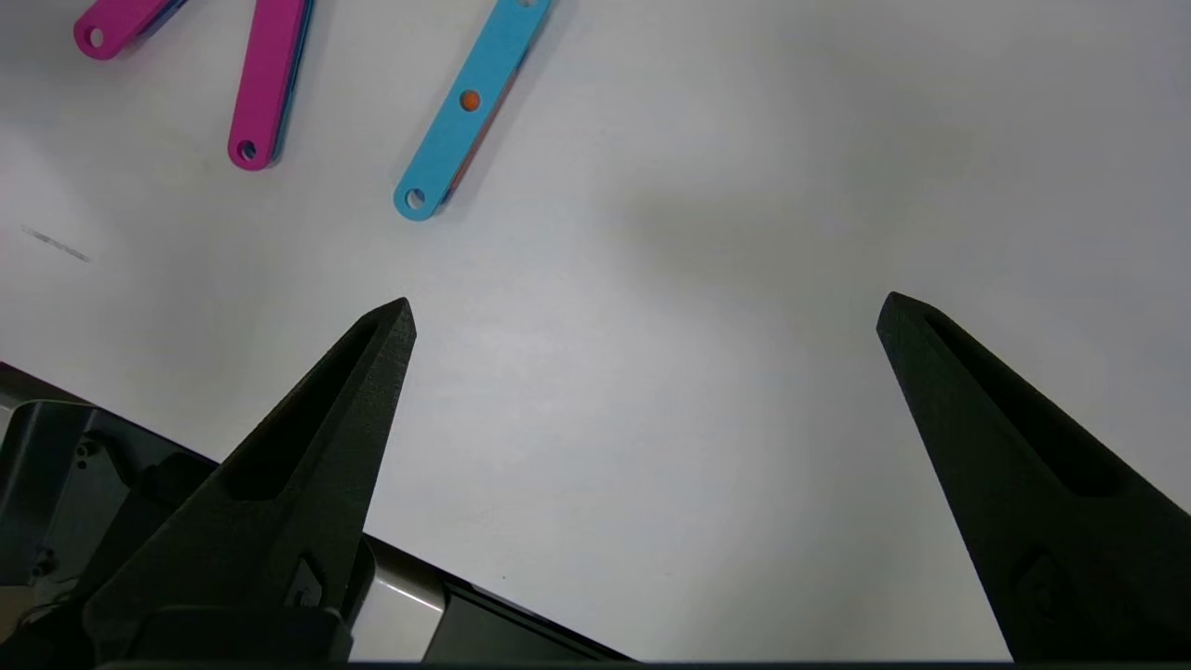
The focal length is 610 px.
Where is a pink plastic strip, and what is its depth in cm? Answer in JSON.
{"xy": [274, 35], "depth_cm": 27.0}
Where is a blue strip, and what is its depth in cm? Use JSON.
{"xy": [494, 68], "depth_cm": 26.5}
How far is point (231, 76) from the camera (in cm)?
28.7
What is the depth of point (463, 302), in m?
0.296
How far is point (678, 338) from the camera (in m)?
0.290
